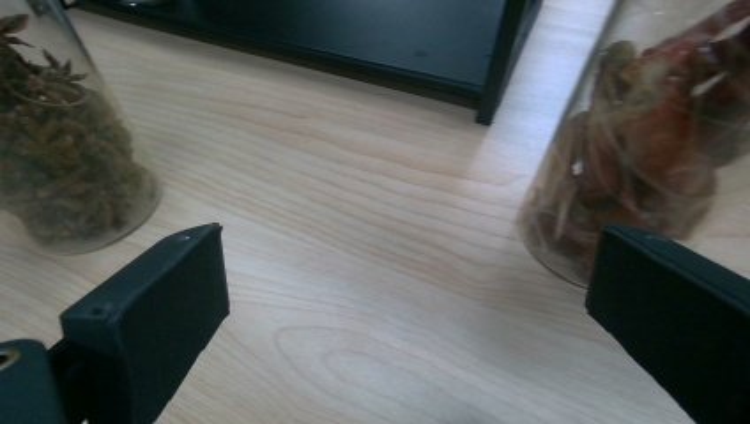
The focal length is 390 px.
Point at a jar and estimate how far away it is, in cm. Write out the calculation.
Position in the image: (78, 182)
Opposite edges: (80, 41), (80, 251)
Size in the image = 251 − 41 = 210 px
Real size ≈ 9.0 cm
Distance = focal length × real size / size in the image = 390 × 9.0 / 210 = 16.7 cm
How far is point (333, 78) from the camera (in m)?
0.272
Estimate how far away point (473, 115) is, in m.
0.244
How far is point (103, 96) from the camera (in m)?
0.160
